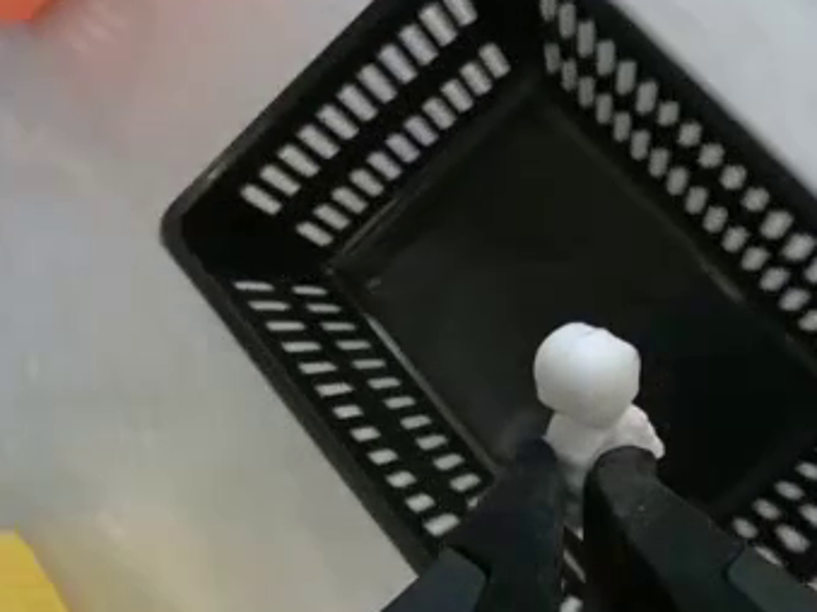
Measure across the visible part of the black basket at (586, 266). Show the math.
Real size ~ 11.2 cm
Edges: (378, 523), (755, 137)
Size in the image = sqrt((755 - 378)**2 + (523 - 137)**2) = 540 px
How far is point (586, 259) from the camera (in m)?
0.214
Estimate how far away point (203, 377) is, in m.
0.242
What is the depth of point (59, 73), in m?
0.267
